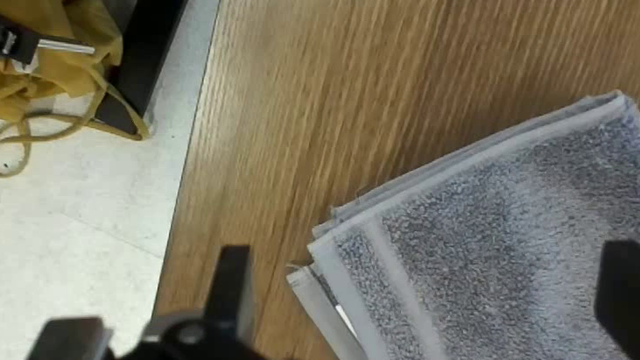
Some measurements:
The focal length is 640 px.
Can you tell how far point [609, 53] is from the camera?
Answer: around 32.4 cm
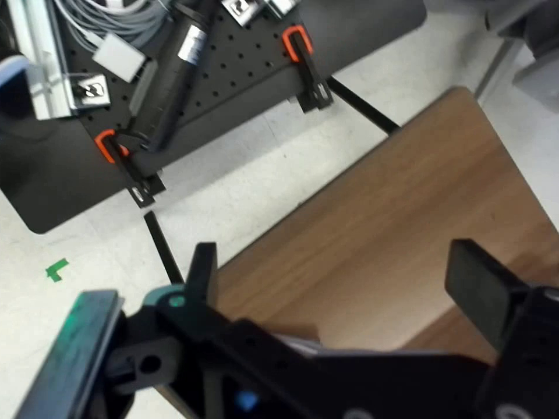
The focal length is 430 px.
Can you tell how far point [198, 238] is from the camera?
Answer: around 128.3 cm
